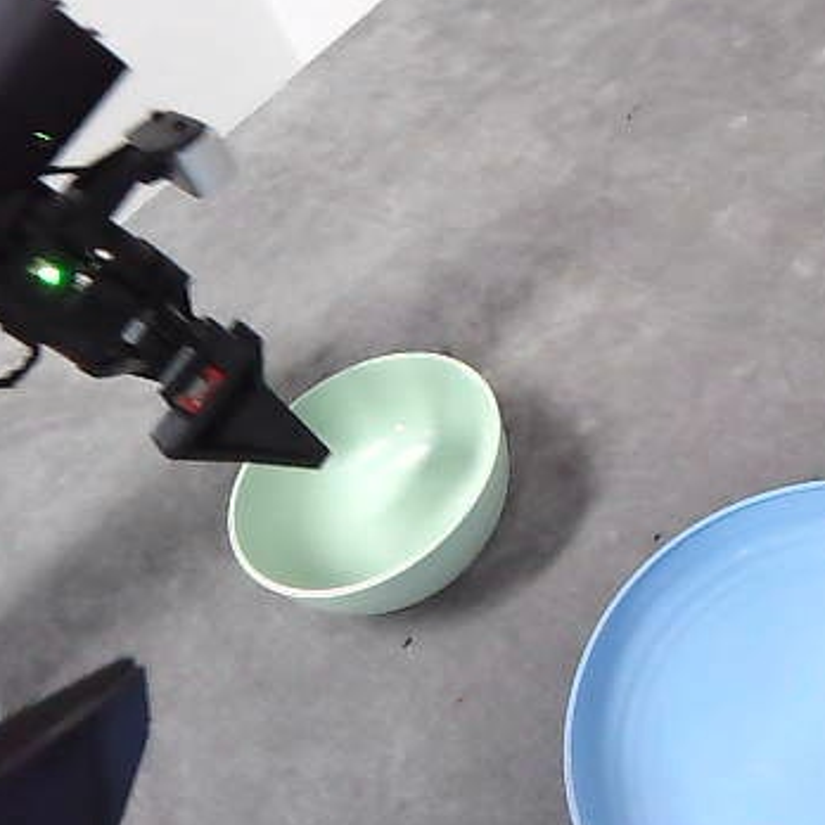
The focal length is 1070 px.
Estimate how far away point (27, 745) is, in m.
0.10
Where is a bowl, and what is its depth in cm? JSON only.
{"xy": [368, 532], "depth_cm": 53.1}
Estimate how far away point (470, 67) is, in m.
0.80
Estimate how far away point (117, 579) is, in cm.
57.4
